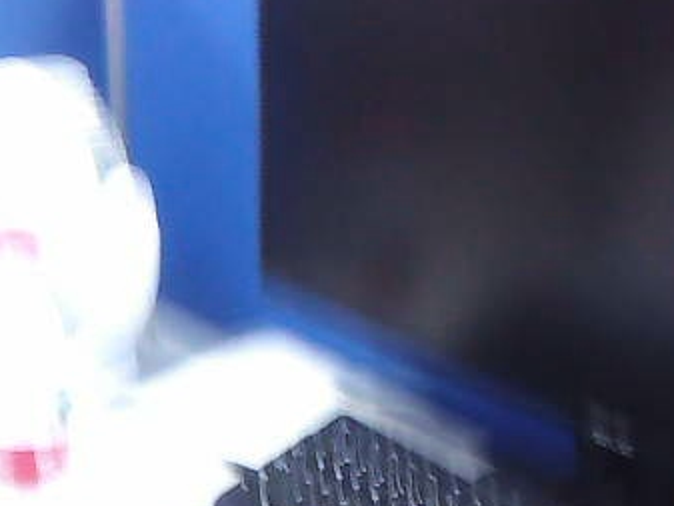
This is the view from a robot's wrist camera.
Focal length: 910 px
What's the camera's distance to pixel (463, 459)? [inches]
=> Around 29.0 inches.
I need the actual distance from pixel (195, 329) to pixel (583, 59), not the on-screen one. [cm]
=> It comes to 62.9 centimeters.
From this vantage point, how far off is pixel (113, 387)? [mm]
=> 873 millimeters or so.
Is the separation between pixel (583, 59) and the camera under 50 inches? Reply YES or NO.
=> YES.
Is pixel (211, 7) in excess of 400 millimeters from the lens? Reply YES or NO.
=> YES.
